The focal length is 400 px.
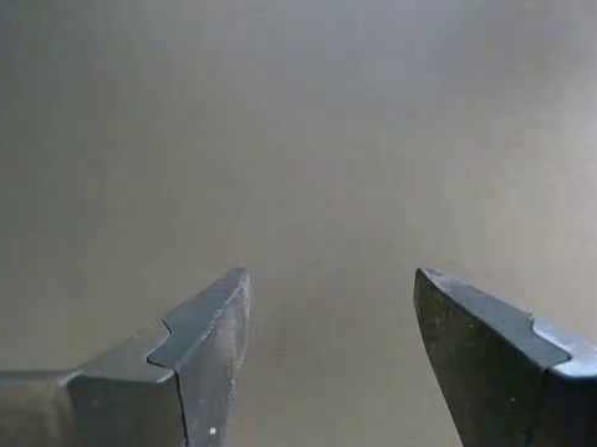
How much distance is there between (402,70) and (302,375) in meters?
0.166

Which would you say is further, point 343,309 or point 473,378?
point 343,309

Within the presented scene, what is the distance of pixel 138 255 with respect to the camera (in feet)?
0.634

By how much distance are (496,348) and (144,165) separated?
0.182m

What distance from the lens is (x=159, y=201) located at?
0.199 meters

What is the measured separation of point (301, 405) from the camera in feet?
0.586

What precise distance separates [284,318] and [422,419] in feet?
0.250

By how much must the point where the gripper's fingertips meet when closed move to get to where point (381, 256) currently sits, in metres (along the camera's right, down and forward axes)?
(0.028, -0.003, 0.085)

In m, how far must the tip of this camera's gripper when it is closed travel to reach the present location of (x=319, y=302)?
0.082

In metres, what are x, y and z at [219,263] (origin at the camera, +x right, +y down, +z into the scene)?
(-0.037, 0.019, 0.193)

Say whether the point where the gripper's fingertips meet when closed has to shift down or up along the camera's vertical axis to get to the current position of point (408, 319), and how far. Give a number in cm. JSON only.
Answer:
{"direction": "down", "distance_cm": 2.6}

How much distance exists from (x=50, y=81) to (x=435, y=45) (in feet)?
0.688

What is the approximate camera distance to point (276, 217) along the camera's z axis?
0.198 metres

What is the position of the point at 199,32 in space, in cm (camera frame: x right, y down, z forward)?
(-5.4, -10.5, 22.2)

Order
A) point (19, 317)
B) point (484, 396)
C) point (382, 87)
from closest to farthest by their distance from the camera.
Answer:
point (484, 396)
point (19, 317)
point (382, 87)

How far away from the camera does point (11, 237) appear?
19.5 centimetres

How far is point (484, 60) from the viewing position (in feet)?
0.719

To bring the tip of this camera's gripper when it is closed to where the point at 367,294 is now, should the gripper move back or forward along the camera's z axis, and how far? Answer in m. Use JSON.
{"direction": "forward", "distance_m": 0.081}

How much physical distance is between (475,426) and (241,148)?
0.537 ft

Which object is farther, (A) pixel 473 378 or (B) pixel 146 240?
(B) pixel 146 240

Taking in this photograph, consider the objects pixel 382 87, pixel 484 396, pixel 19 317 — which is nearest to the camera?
pixel 484 396

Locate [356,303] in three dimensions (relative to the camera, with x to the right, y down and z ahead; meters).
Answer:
(0.027, 0.038, 0.189)

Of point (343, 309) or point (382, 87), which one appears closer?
point (343, 309)

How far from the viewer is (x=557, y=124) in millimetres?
211

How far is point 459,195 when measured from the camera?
0.201 m

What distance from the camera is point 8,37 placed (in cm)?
22.0

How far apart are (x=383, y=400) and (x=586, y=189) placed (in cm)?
14.8
